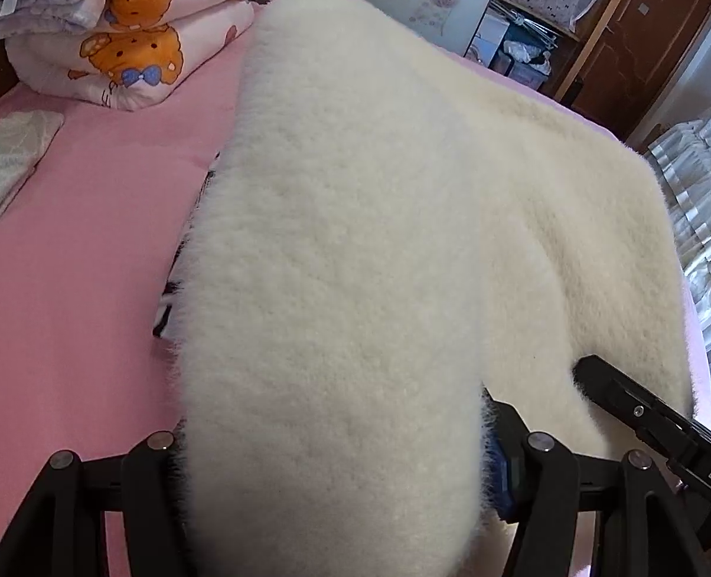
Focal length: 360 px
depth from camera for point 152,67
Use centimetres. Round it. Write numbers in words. fifty-nine centimetres
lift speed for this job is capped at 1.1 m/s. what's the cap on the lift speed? 1.1 m/s
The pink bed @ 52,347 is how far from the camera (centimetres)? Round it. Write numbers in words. thirty-seven centimetres
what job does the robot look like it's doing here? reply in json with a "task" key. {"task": "handling or folding a fluffy cream fabric item on a bed"}
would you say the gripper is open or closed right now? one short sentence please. i can't tell for sure, because the fluffy fabric covers the space between the jaws.
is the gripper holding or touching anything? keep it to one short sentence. it seems to be touching a fluffy cream fabric, though the grip itself is hidden.
